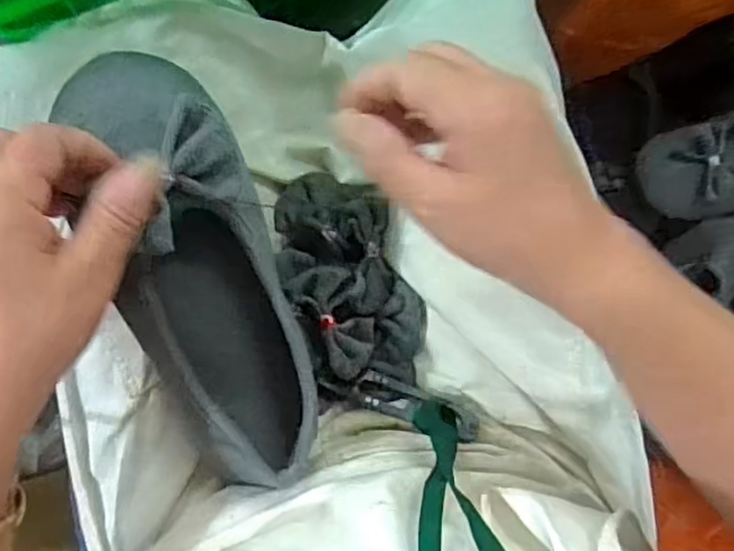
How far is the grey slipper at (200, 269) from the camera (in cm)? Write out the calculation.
Edges: (117, 51), (268, 486)
Actual span across the line of sight ≈ 23.1 cm
Span in pixels = √((268 − 117)² + (486 − 51)²) = 460 px
Focal length ≈ 650 px
Depth = focal length × actual span ÷ span in pixels = 650 × 23.1 ÷ 460 = 32.6 cm
